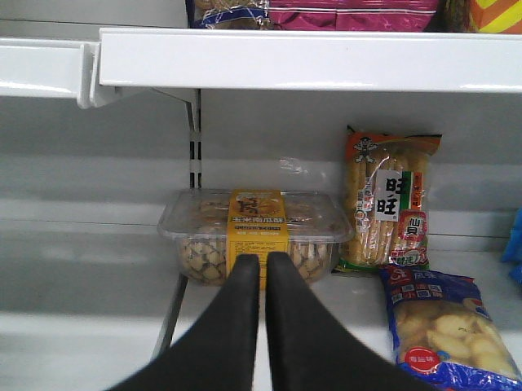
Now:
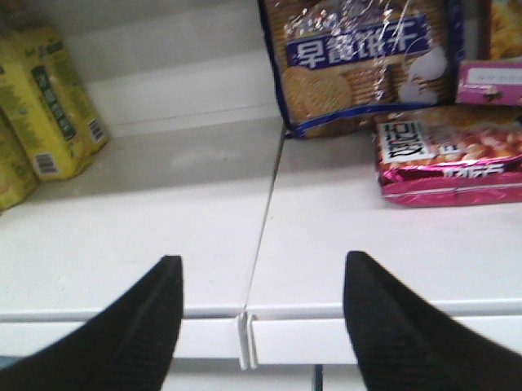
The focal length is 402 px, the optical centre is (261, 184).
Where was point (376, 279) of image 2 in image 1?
on the gripper
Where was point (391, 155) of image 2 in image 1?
out of view
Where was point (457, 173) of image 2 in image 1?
out of view
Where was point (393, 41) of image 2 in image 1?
out of view
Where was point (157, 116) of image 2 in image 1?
[51, 20]
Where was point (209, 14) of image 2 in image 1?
out of view
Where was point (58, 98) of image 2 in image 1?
out of view
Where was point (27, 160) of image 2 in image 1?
out of view
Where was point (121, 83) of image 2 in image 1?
out of view
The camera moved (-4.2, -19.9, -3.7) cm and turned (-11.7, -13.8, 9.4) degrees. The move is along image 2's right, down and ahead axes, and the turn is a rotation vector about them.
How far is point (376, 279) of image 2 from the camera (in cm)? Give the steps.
Match in image 1: it moves with the camera, so can't triangulate
Estimated depth ≈ 9.9 cm
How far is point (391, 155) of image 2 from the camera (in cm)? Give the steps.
Match in image 1: out of view, so can't triangulate
Estimated depth ≈ 30.2 cm
